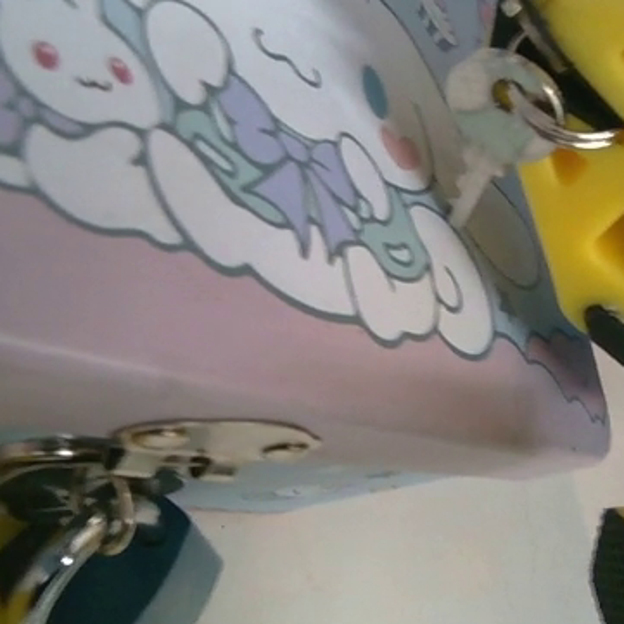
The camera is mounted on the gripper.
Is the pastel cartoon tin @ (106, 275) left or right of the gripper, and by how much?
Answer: left: 17 millimetres
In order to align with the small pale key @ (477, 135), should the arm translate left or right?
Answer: right
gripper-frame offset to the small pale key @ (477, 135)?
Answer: right: 17 millimetres, up: 53 millimetres, forward: 12 millimetres
